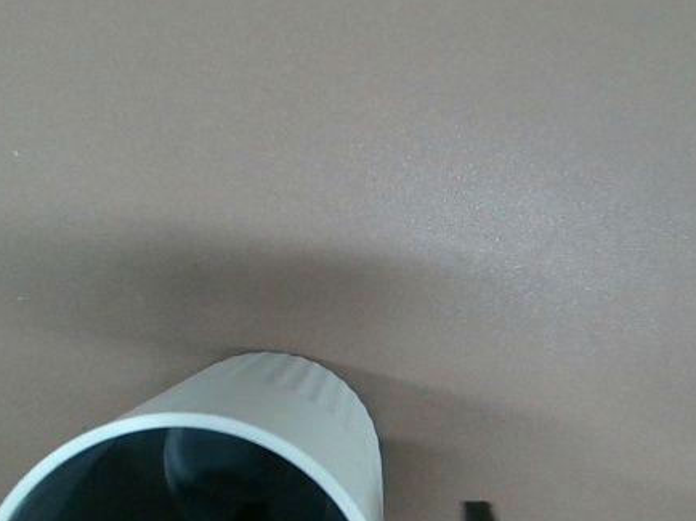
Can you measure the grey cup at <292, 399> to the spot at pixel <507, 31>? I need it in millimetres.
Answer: 131 millimetres
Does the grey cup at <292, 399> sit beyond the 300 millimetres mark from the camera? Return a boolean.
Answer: false
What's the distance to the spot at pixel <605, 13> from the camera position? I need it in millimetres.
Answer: 193 millimetres
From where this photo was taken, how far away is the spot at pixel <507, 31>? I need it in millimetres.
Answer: 196 millimetres
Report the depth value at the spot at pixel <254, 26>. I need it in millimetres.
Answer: 202 millimetres
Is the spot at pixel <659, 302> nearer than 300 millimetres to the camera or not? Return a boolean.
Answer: true
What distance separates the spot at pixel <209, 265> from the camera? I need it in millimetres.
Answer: 205 millimetres
